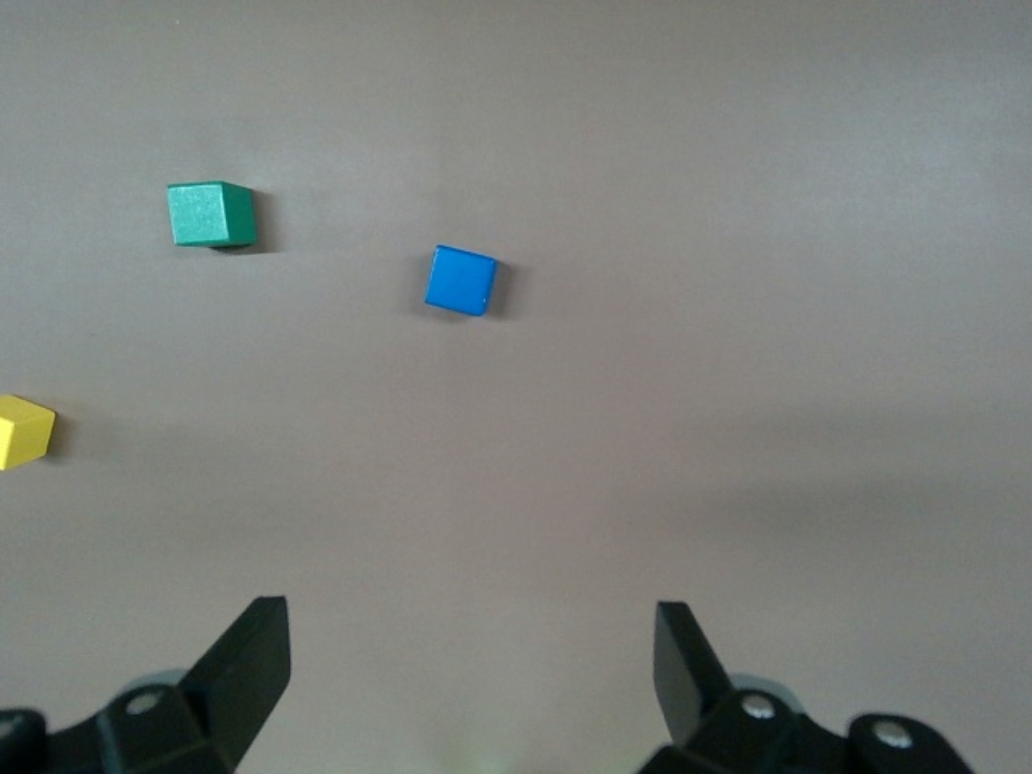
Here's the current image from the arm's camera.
Q: If a marble started at the green cube at [210, 213] and rolled straight toward the left edge of the photo, would it cross the photo's centre line?
A: no
Q: From the camera's view, to catch the yellow cube at [26, 423] before it topples sideways into the small blue cube at [460, 282], put the support on its right or left side?
A: right
Q: If the small blue cube at [460, 282] were mistakenly moved to exactly where the green cube at [210, 213] is, would it shift to the left or right?
A: left
Q: If a spotlight crossed the photo starting at the left edge, would it light the yellow cube at [26, 423] after or before lighting the centre?
A: before
